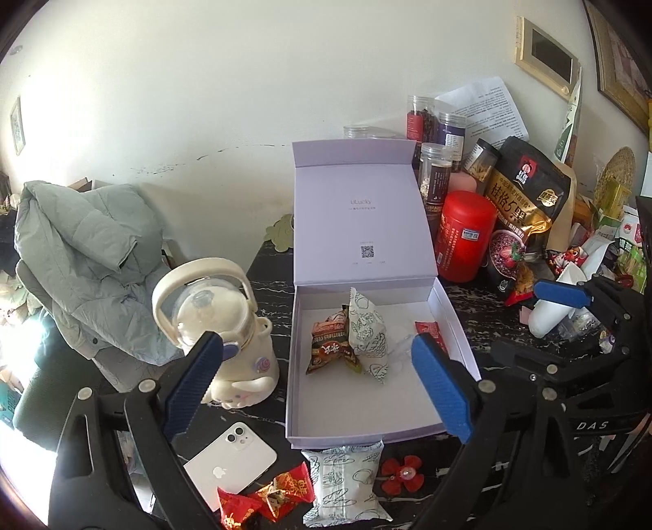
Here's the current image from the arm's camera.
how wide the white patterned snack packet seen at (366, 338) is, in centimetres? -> 4.4 centimetres
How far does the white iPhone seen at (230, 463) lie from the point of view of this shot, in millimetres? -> 208 millimetres
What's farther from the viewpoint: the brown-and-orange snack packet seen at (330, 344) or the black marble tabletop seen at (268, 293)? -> The black marble tabletop
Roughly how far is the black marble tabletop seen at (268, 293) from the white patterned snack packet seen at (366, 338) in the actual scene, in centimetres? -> 23.2 centimetres
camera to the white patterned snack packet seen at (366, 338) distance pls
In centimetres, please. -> 26.6 centimetres
